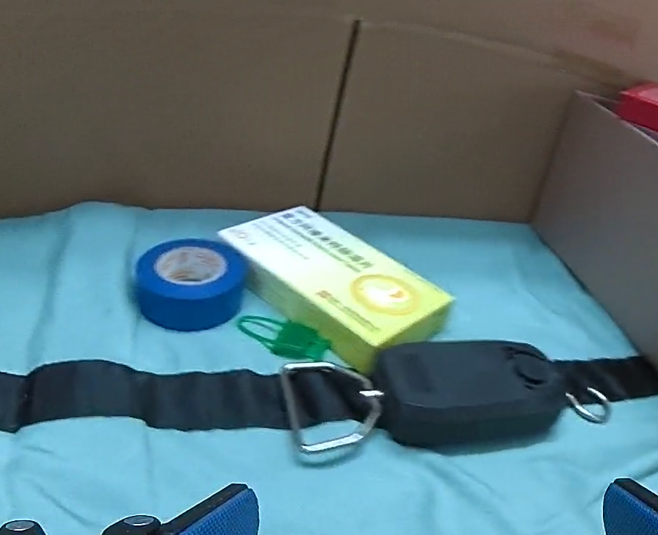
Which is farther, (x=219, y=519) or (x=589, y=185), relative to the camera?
(x=589, y=185)

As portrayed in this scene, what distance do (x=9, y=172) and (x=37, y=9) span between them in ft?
0.339

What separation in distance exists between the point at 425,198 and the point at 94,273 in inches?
9.27

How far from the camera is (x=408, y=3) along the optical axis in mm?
309

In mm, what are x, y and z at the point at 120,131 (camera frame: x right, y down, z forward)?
(-130, -86, 317)

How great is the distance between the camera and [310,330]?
0.864 feet

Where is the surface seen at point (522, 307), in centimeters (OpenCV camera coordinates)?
(11.9, 2.3, 32.4)

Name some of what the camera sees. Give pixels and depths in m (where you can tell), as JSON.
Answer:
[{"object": "teal cloth", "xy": [45, 519]}, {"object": "green clip", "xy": [283, 332], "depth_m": 0.261}, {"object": "blue tape roll", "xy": [189, 284], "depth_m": 0.261}, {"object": "black key fob", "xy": [471, 391], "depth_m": 0.221}, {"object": "black strap", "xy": [45, 395], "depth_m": 0.205}, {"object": "yellow-green box", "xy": [338, 284], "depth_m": 0.279}]

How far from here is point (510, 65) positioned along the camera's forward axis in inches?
13.59

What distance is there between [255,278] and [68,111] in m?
0.160

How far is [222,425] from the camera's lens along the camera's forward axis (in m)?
0.212

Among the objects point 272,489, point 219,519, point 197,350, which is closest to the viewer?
point 219,519

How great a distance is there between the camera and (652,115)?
30.1 cm

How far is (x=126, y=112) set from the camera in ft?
1.020

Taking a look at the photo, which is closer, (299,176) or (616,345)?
(616,345)

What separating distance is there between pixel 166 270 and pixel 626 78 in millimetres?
353

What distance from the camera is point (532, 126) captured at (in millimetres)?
377

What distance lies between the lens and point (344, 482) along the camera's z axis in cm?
19.8
